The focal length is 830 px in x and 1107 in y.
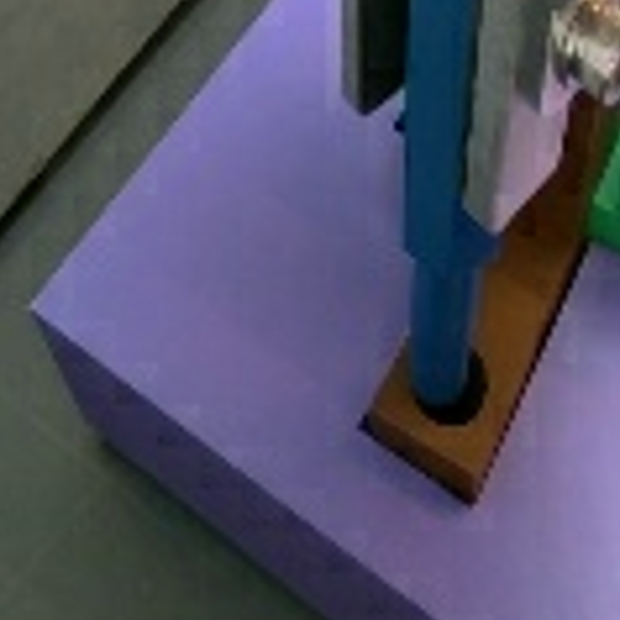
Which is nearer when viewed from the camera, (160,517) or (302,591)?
(302,591)

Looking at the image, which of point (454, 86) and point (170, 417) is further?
point (170, 417)

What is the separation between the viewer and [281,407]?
0.722 ft

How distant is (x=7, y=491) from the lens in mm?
281

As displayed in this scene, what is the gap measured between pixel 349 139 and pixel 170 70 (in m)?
0.134

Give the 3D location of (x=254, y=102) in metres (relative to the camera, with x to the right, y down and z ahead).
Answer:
(-0.018, -0.051, 0.273)

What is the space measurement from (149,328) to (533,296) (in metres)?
0.106

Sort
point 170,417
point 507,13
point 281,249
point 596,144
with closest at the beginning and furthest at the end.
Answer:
1. point 507,13
2. point 596,144
3. point 170,417
4. point 281,249

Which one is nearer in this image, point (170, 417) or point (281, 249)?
point (170, 417)

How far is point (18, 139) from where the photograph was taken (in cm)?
33.5

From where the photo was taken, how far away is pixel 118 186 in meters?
0.338

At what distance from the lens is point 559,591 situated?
0.188 m

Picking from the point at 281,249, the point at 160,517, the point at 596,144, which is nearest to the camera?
the point at 596,144

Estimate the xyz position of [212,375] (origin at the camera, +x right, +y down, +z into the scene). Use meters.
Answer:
(-0.026, 0.013, 0.227)

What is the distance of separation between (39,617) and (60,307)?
0.242ft

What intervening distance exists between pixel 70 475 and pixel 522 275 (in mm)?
157

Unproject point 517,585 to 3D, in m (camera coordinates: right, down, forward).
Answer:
(0.049, 0.049, 0.190)

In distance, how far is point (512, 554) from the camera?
0.637 ft

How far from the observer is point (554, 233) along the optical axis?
0.725 feet

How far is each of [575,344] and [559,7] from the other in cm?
12.1

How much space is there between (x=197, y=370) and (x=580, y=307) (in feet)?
0.349

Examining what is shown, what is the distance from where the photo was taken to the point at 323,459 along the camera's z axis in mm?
211

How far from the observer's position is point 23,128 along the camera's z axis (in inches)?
13.24
